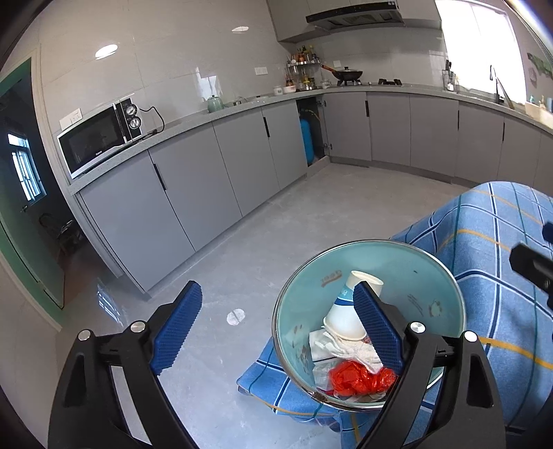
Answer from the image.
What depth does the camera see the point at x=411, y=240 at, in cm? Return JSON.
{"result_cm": 38.8}
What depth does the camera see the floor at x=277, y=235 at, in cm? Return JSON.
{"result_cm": 131.1}
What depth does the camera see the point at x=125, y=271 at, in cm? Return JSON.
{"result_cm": 87.9}
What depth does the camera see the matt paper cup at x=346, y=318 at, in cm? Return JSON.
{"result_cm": 26.0}
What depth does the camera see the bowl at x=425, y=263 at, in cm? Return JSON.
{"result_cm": 22.7}
